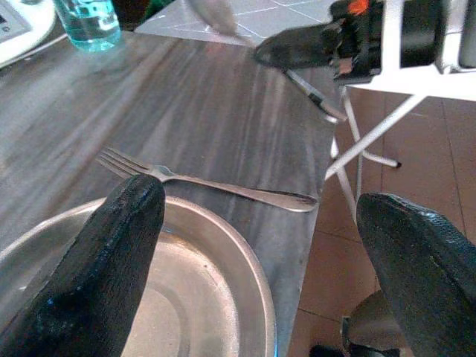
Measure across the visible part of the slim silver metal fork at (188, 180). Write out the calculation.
Real span ≈ 18.5 cm
Edges: (97, 158), (311, 210)
Span in the image = √((311 - 97)² + (210 - 158)²) = 220 px
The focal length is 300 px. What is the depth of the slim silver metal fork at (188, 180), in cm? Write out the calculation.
Depth = focal length · real span / span in the image = 300 · 18.5 / 220 = 25.2 cm
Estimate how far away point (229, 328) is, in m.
0.16
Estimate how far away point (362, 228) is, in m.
0.10
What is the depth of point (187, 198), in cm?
22.8
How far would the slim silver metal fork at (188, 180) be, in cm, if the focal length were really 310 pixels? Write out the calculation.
Depth = focal length · real span / span in the image = 310 · 18.5 / 220 = 26.1 cm
